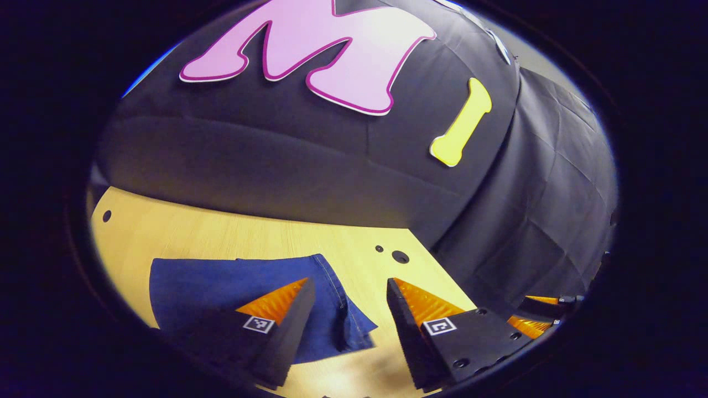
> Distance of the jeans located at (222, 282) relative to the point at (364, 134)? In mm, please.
Taking depth into account, the point at (364, 134) and the jeans located at (222, 282) are 340 mm apart.
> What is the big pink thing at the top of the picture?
It is a pink letter M with a darker outline.
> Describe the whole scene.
A light wood table with a few round holes in it stands in front of black fabric, and a folded piece of dark blue denim lies on top. A large pink letter and a smaller yellow one are fixed to the fabric. Two black gripper fingers with orange inner parts reach in from the bottom, and the view is rounded with dark edges.
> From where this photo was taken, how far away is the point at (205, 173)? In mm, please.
The distance from the camera to the point at (205, 173) is 225 mm.
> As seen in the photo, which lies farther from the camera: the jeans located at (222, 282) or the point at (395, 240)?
Ranking the jeans located at (222, 282) and the point at (395, 240) by depth, the farther comes out as the point at (395, 240).
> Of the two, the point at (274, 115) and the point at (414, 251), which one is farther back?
In terms of distance to the camera, between the point at (274, 115) and the point at (414, 251) the larger belongs to the point at (414, 251).
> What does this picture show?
A robot gripper with two orange-lined fingers is held over a piece of dark blue denim lying on a light wooden table.
